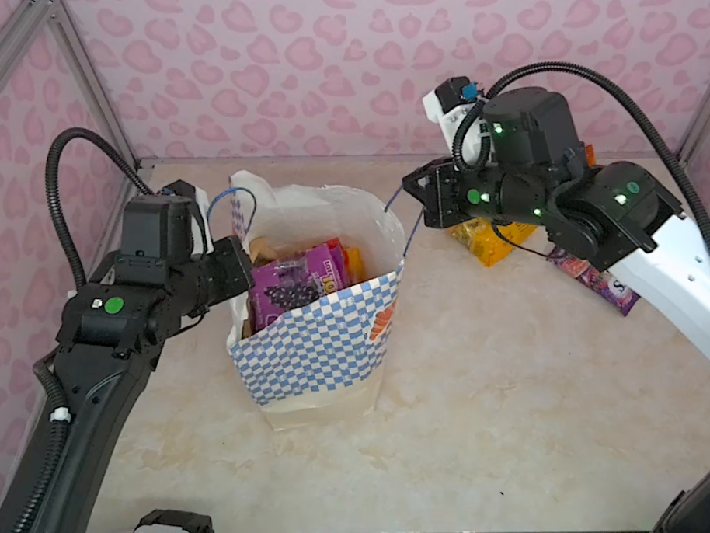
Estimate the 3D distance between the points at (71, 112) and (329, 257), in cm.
60.5
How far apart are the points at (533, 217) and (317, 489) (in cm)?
53.8
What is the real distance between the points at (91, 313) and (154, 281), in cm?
6.5
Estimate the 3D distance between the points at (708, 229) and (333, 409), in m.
0.55
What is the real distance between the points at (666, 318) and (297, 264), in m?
0.49
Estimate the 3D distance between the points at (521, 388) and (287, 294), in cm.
40.3
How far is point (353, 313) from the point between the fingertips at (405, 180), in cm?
17.6
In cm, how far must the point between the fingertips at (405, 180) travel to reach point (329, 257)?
18.1
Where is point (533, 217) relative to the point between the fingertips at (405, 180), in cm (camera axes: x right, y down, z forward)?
10.8, 4.1, -15.3
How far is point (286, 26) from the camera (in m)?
1.03
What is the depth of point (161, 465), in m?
0.84
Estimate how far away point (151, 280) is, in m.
0.54
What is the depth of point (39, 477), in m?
0.41
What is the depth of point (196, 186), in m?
0.69
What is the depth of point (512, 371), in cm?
93.4
